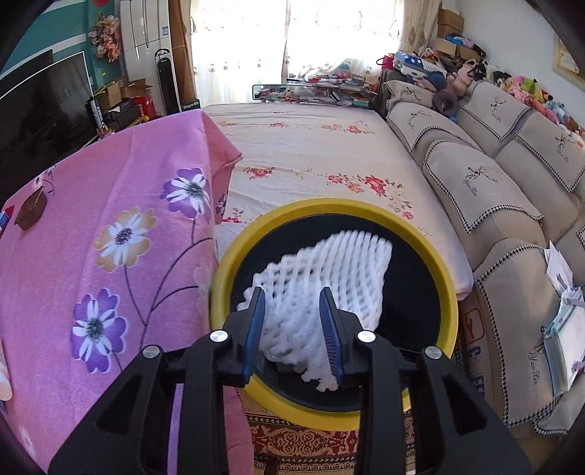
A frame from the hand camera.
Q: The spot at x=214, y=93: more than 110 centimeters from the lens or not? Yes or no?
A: yes
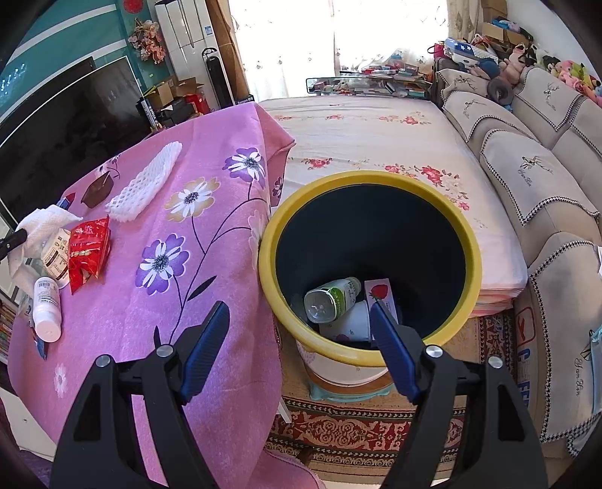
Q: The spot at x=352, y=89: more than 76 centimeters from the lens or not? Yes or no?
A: yes
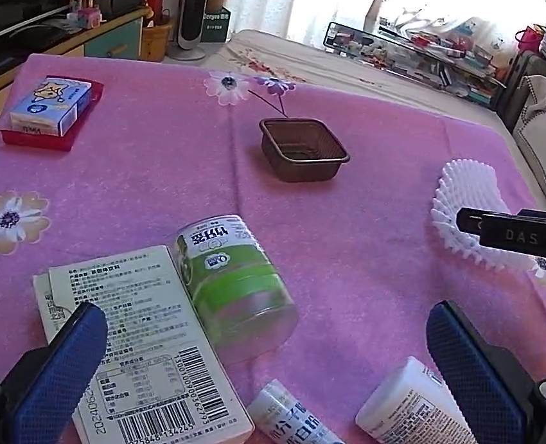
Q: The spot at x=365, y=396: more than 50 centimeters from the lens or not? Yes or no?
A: no
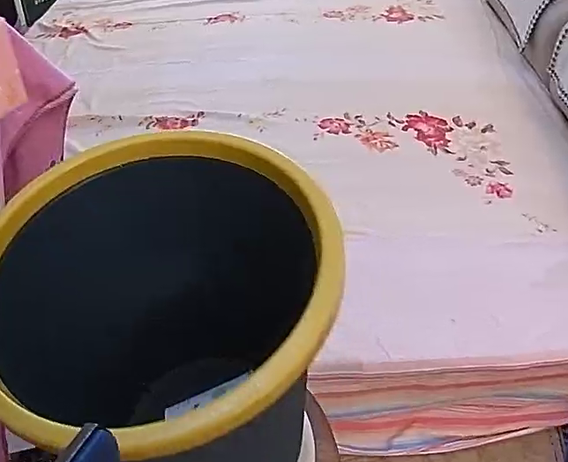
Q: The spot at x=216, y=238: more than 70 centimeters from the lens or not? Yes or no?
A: no
